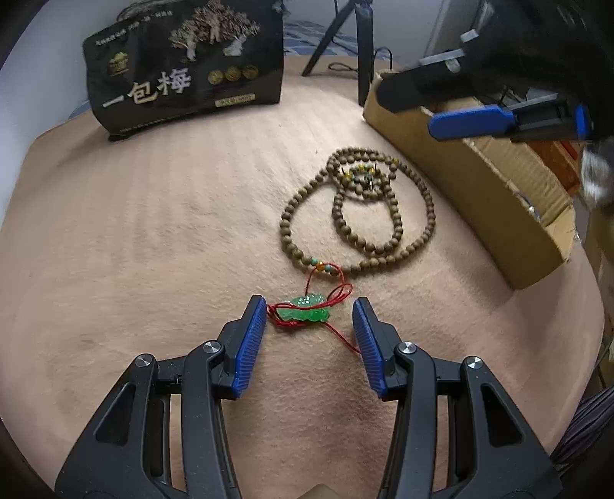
distance between the box at (480, 192) and the green jade pendant at (305, 309): 16.4 centimetres
the black snack bag at (184, 73) compared to the box at (480, 192), nearer: The box
the green jade pendant at (305, 309) observed depth: 12.8 centimetres
z offset the spot at (372, 54) from the spot at (410, 317): 10.7 centimetres
measured depth of the spot at (473, 299): 14.3 centimetres
